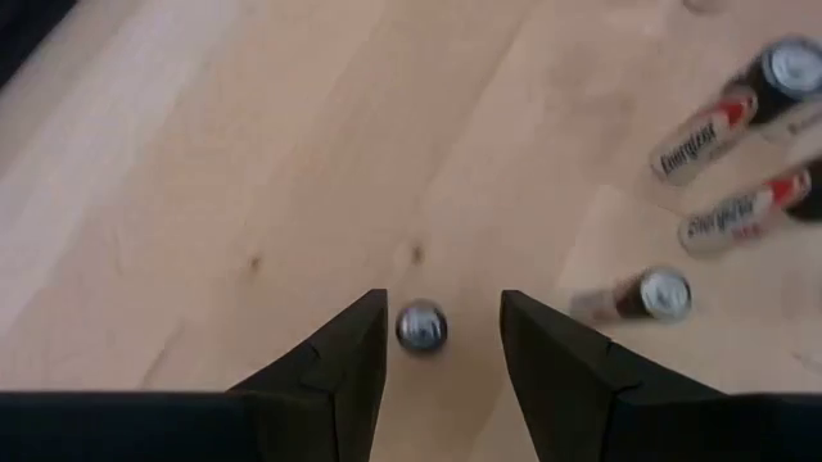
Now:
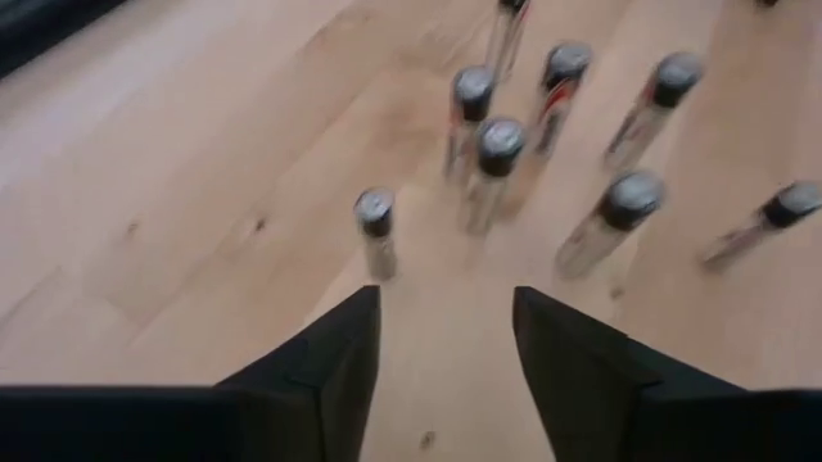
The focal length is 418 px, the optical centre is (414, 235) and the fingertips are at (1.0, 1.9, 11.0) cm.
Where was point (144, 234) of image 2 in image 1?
[268, 271]
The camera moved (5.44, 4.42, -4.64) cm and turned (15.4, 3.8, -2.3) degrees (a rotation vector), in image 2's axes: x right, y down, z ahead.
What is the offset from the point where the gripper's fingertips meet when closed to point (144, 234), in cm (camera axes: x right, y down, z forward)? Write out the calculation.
Same point in image 1: (268, 271)
Lens distortion: small
Without the rotation = (268, 271) rotated by (-15.4, -3.8, 2.3) degrees = (222, 385)
Parallax in y = 385 - 234 = 151 px
Pixels from centre = 385 - 235 = 150 px
Depth = (focal length · move down - pixels from centre · move ahead) / parallax = (418 · 4.42 - 150 · (-4.64)) / 151 = (1847.56 - (-696)) / 151 = 2543.56 / 151 = 16.8 cm
Right of the camera = (x - centre x) · depth / focal length = (144 - 414) · 16.8 / 418 = -10.9 cm
Down from the camera = (y - centre y) · depth / focal length = (234 - 235) · 16.8 / 418 = 0.0 cm
Offset = (right, down, depth) - fingertips = (-10.9, 0.0, 16.8) - (1.0, 1.9, 11.0) = (-11.9, -1.9, 5.8) cm
Between the fingers? no
